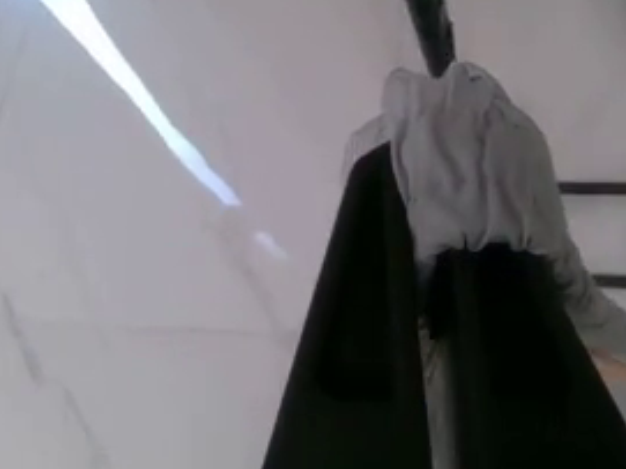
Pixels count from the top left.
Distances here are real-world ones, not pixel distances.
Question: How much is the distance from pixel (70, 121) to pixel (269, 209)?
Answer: Around 1.5 ft, point to point.

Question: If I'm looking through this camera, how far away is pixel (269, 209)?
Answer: Somewhere near 4.2 ft.

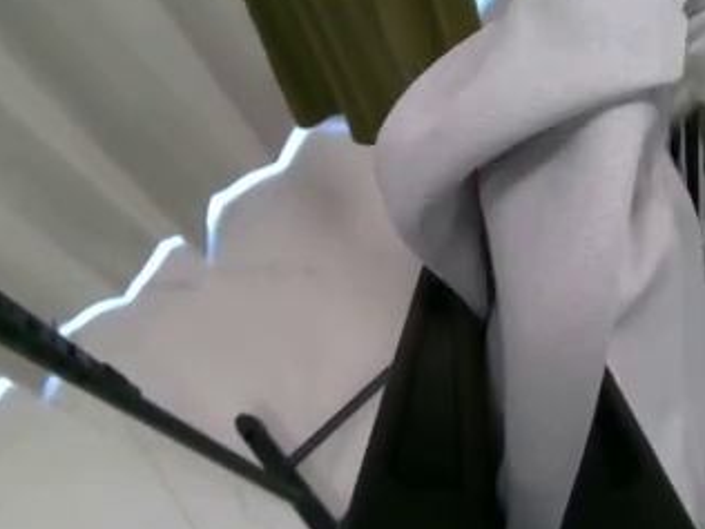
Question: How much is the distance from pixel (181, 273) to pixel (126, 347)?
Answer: Around 0.6 ft, point to point.

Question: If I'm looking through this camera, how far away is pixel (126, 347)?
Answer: Somewhere near 4.9 ft.

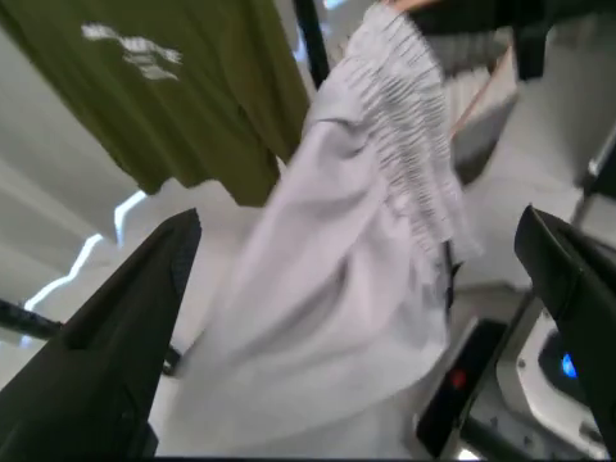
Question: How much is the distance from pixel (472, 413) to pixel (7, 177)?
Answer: Around 4.2 ft, point to point.

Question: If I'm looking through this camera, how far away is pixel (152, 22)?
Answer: Somewhere near 1.7 ft.

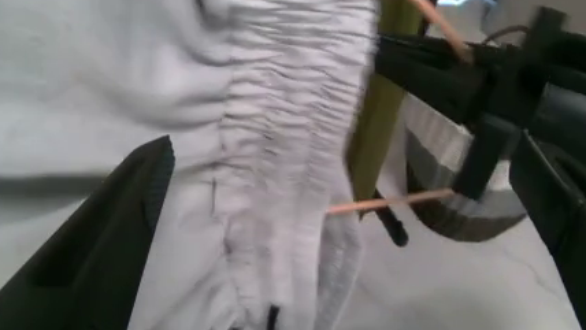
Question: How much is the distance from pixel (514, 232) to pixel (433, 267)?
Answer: Around 0.9 ft, point to point.

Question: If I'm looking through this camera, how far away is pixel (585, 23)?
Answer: Somewhere near 4.9 ft.

